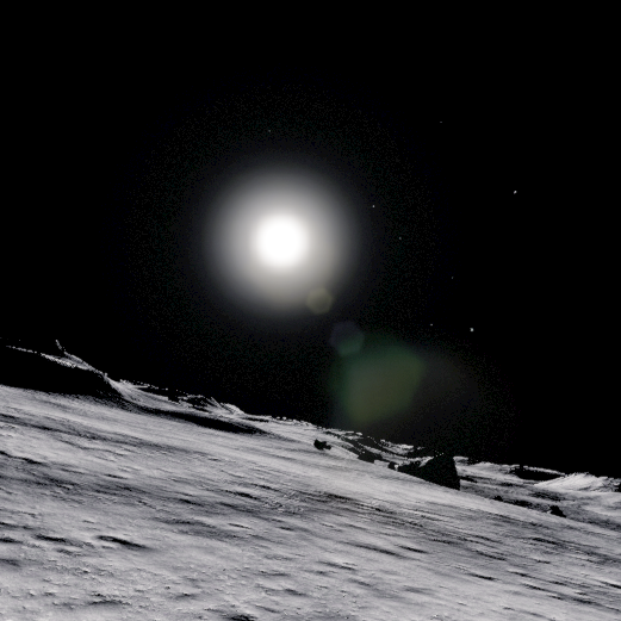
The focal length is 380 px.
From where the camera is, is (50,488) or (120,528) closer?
(120,528)

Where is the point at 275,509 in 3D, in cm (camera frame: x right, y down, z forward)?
(-141, 867, 1630)

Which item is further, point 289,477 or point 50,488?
point 289,477

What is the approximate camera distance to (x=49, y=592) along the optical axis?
609 cm

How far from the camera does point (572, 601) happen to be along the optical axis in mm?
11683

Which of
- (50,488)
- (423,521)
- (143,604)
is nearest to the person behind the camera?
(143,604)

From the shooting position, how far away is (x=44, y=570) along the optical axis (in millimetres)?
6836

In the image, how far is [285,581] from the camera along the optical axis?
27.9ft

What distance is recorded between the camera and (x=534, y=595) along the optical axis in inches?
451

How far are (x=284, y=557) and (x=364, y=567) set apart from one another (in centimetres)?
240

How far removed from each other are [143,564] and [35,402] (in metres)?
44.6

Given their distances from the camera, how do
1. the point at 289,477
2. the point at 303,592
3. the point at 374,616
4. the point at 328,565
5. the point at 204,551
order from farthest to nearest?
1. the point at 289,477
2. the point at 328,565
3. the point at 204,551
4. the point at 303,592
5. the point at 374,616

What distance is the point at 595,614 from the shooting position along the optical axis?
10.8 meters

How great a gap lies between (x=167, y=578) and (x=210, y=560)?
163 cm

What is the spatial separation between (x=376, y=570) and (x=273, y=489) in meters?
11.5

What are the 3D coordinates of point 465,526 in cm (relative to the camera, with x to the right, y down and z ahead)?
(969, 1353, 2278)

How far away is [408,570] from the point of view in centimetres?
1137

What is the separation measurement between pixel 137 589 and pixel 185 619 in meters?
1.28

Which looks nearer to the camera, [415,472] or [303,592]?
[303,592]

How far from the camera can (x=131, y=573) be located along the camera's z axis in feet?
24.1

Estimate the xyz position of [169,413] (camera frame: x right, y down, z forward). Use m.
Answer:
(-26.04, 19.78, 72.84)

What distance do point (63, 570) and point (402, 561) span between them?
32.2 ft

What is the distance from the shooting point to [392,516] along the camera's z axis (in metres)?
20.6
